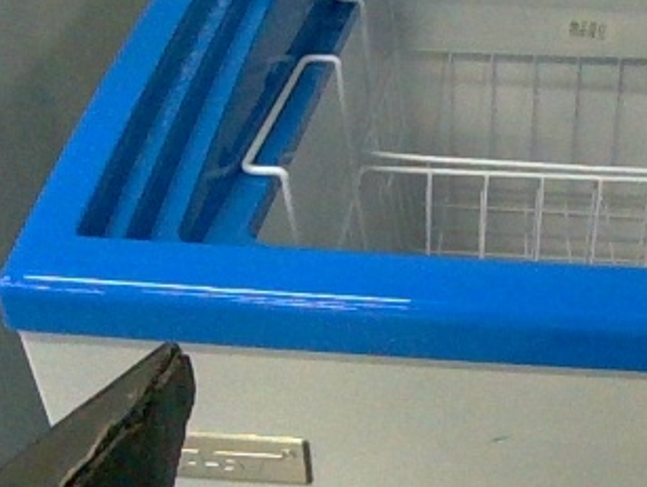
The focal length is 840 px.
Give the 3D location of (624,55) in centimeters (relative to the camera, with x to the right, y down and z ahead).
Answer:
(27.7, -17.3, 74.0)

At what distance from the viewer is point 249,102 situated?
0.43 m

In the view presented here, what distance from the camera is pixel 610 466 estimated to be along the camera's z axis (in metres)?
0.29

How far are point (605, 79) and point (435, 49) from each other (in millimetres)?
163

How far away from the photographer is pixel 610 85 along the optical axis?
29.93 inches

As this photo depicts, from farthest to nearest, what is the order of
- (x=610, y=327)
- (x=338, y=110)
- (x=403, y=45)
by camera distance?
1. (x=403, y=45)
2. (x=338, y=110)
3. (x=610, y=327)

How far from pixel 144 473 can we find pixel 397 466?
0.23 m

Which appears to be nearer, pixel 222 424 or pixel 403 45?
pixel 222 424

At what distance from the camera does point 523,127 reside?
0.80m

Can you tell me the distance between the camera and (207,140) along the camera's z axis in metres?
0.38

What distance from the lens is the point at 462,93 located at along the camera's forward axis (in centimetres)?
79.3

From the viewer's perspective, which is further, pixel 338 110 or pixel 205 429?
pixel 338 110

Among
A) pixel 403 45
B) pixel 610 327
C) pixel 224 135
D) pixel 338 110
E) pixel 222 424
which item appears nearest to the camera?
pixel 610 327

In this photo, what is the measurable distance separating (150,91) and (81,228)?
7.8cm

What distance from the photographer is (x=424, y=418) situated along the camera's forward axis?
29.5cm

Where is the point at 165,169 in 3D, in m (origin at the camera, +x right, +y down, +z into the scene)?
(-0.063, -0.030, 0.355)

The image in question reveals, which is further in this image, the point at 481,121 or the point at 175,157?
the point at 481,121

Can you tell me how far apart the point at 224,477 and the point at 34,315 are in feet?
0.31

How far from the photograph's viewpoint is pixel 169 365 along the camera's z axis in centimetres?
9.7

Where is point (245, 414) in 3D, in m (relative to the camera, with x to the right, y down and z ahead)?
(-0.027, 0.061, 0.313)

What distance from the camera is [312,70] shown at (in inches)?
19.59

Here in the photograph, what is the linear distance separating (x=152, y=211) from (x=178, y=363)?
25.0 cm
